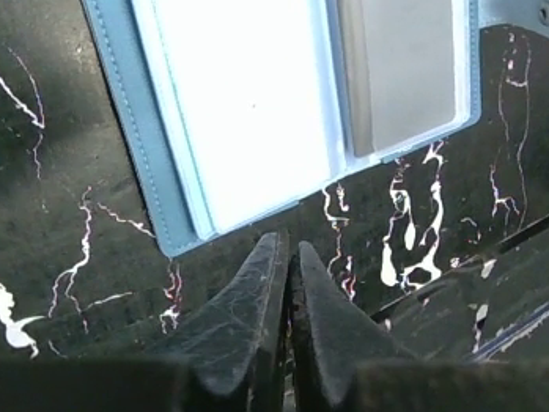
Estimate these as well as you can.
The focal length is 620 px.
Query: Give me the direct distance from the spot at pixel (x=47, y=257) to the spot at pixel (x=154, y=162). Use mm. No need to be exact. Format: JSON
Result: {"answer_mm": 47}
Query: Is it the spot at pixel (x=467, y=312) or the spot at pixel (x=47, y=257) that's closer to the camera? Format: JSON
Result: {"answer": "spot at pixel (x=47, y=257)"}
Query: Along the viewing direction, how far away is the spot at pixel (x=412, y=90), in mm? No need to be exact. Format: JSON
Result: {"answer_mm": 248}
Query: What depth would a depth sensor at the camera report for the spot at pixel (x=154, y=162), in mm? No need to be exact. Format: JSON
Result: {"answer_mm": 212}
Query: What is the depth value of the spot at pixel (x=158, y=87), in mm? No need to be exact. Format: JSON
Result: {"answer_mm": 197}
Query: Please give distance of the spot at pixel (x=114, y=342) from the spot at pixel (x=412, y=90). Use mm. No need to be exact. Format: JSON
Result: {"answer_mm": 153}
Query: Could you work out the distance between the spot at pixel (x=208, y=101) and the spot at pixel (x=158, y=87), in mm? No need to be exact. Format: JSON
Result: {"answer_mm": 18}
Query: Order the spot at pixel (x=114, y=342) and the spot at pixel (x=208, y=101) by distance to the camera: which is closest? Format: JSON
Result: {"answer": "spot at pixel (x=208, y=101)"}
